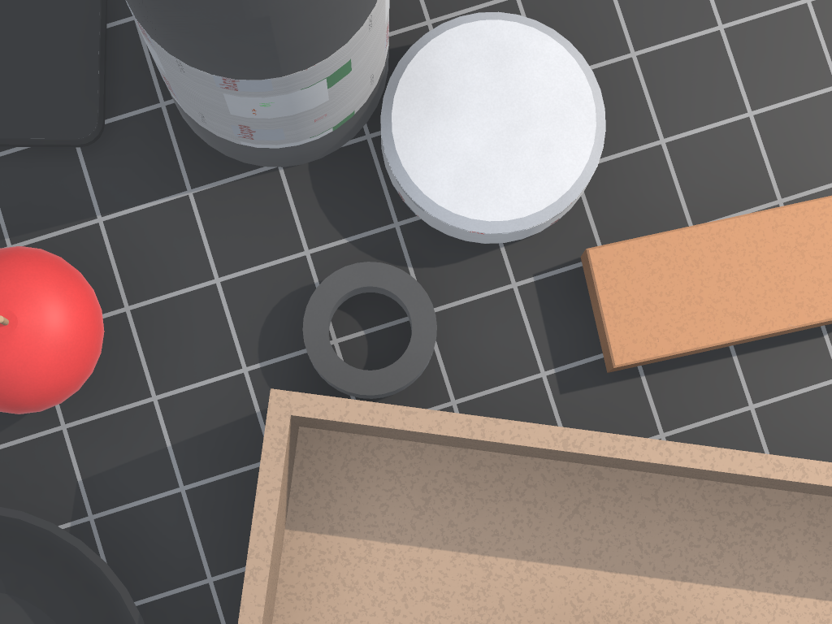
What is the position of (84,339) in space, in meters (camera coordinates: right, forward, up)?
(-0.121, 0.769, -0.010)

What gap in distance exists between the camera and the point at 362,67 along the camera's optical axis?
0.726 m

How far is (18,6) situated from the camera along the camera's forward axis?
0.819m

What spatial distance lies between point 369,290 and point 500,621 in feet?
0.446

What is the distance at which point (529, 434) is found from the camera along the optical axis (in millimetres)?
737

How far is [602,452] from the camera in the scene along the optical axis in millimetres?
737

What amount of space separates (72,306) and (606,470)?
0.212 m

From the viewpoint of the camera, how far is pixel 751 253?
0.797 meters

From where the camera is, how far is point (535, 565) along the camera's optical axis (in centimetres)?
80.3

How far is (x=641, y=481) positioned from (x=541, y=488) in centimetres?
3.9

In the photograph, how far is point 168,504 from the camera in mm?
807

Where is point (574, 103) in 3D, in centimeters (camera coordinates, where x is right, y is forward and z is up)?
(6.0, 79.1, 7.8)

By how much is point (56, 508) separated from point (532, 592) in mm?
185

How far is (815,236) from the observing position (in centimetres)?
79.8

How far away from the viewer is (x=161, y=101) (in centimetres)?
82.4

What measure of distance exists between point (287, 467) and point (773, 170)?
22.7 cm

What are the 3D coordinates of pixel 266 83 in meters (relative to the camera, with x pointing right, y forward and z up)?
(-0.048, 0.673, 0.073)

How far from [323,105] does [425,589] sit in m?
0.194
